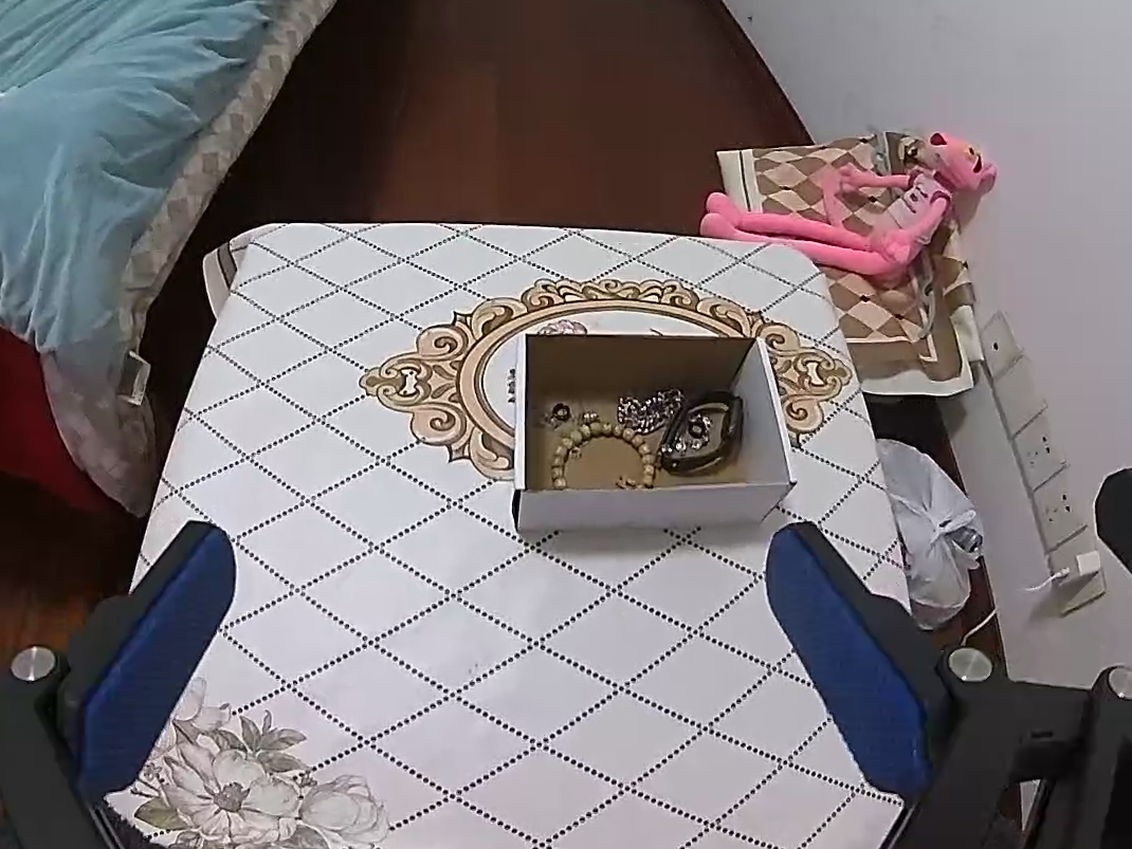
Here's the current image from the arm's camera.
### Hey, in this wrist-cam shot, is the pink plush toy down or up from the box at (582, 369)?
Up.

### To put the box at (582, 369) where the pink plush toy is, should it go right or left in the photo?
Right.

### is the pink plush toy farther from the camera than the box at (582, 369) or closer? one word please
Farther.

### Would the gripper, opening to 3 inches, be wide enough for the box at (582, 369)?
No.

